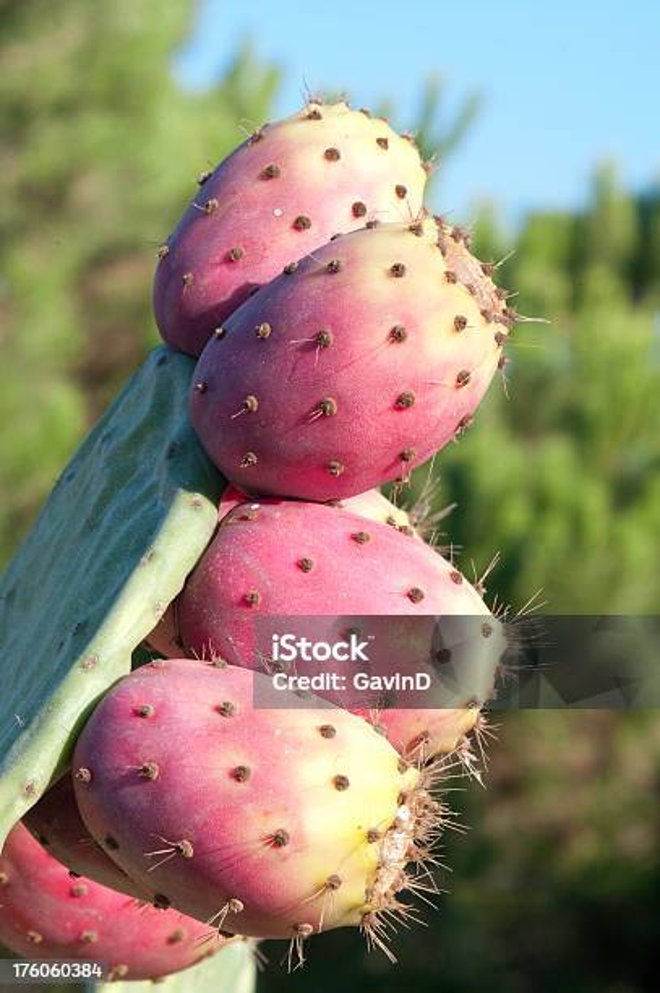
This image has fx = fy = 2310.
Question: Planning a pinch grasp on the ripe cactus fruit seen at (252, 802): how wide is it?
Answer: Roughly 4.8 centimetres

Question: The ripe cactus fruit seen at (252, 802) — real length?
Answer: Roughly 7.1 centimetres

